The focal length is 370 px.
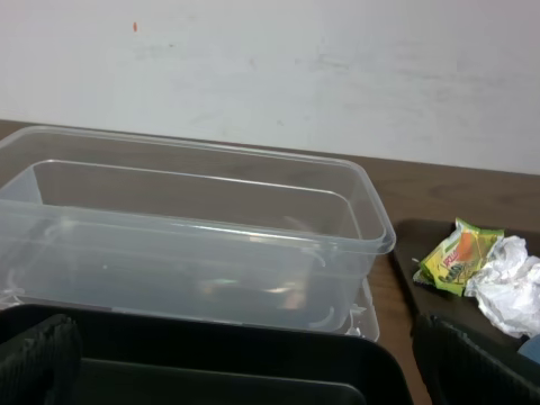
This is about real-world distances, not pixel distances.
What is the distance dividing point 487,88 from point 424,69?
0.103 metres

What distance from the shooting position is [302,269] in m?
0.260

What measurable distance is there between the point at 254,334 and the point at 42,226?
16.6 cm

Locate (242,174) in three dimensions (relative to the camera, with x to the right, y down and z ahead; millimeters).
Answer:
(-27, -26, 345)

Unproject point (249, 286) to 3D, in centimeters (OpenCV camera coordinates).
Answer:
(-1.6, 6.2, 27.2)

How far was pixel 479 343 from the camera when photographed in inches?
2.92

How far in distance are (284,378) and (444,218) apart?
33.0cm

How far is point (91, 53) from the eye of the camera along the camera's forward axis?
0.533m

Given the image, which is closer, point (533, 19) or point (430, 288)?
point (430, 288)

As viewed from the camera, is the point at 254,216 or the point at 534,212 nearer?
the point at 254,216

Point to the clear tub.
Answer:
(162,230)

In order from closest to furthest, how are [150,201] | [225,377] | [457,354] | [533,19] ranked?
[457,354], [225,377], [150,201], [533,19]

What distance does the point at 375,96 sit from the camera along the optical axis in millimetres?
573

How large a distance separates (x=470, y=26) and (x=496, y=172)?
0.246 meters

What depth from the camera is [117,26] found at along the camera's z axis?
0.515 meters

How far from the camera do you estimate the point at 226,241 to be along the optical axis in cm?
24.1

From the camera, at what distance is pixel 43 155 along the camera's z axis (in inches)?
12.68

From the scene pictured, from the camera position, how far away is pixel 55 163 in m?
0.332
